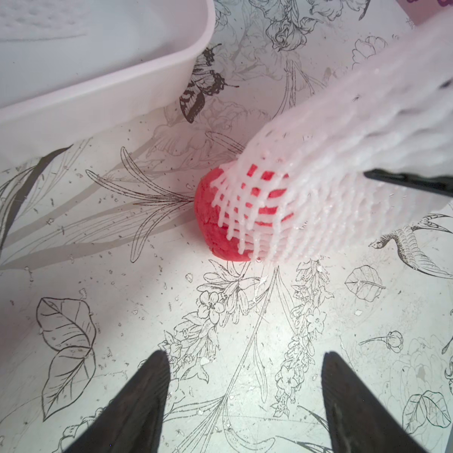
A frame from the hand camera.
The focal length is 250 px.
- required gripper move to reach the red apple at <211, 211>: left 2.2 cm, then up 2.3 cm, then forward 7.9 cm
